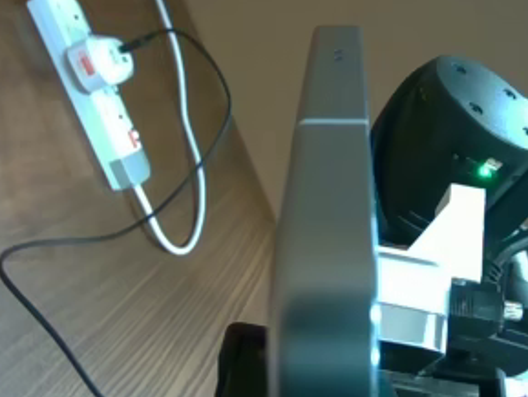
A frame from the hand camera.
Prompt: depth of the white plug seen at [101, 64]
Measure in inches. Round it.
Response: 22 in.

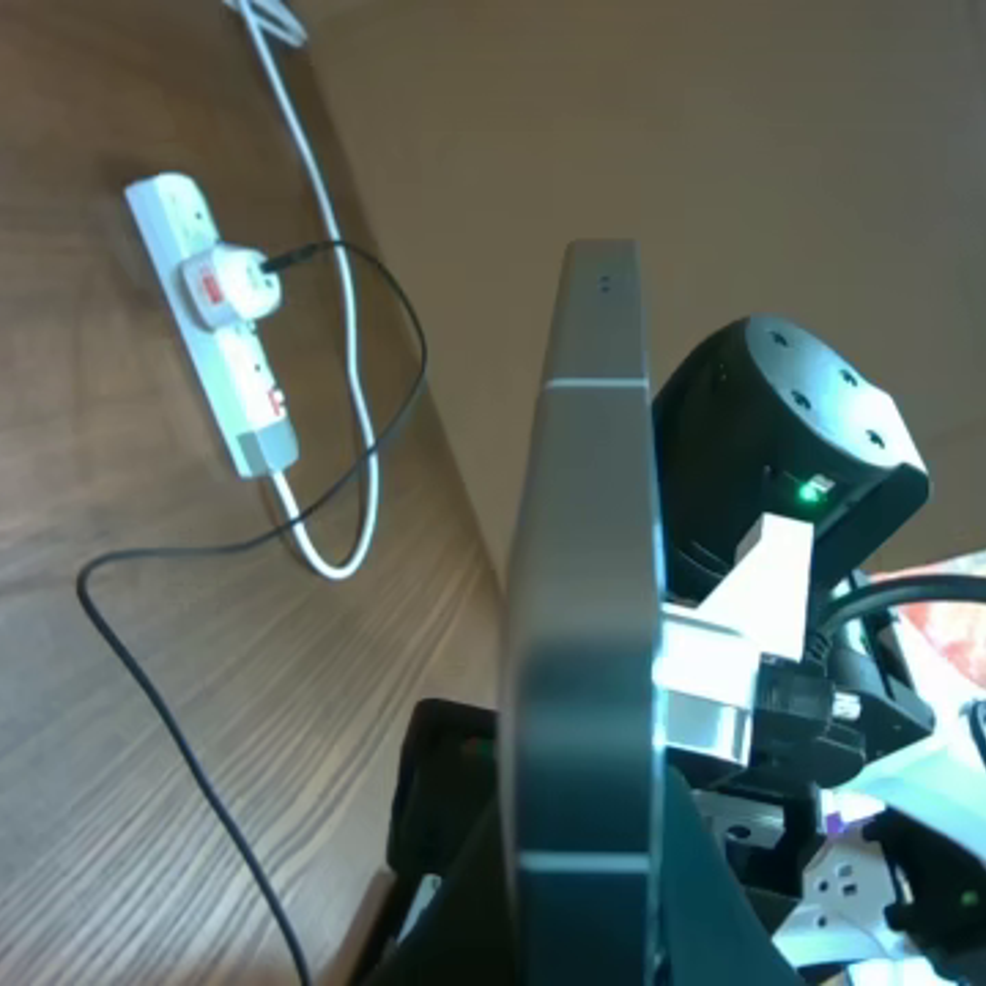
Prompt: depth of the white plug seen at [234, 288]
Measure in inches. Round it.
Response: 22 in.

